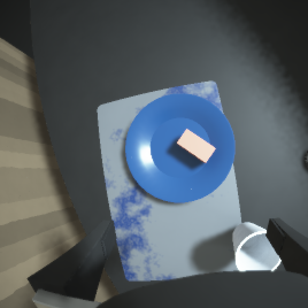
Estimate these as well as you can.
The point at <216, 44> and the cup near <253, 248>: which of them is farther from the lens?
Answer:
the point at <216, 44>
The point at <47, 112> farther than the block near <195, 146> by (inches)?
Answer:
approx. 4.3 inches
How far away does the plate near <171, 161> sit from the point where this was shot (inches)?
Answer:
approx. 13.0 inches
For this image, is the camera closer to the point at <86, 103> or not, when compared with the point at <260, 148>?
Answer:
nope
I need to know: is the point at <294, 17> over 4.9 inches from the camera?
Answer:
yep
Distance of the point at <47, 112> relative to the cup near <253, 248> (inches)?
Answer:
approx. 19.0 inches
